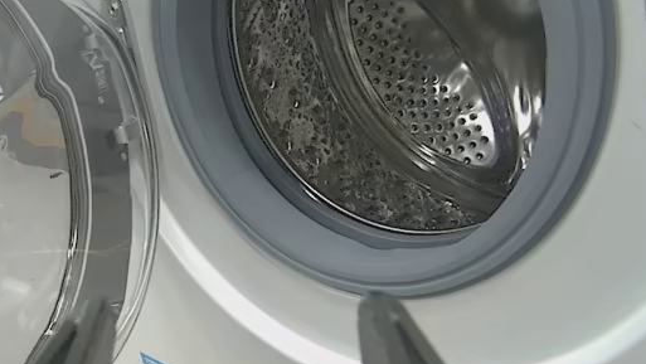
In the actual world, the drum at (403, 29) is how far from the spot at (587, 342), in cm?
Roughly 46.9 centimetres in a straight line.
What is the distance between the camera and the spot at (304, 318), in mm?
The depth is 540 millimetres.
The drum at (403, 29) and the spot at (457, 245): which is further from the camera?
The drum at (403, 29) sits farther back.
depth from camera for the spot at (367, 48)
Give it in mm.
Roughly 787 millimetres.
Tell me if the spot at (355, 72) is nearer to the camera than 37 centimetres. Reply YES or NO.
NO
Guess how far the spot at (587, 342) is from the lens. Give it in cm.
Estimated at 39.3 centimetres.
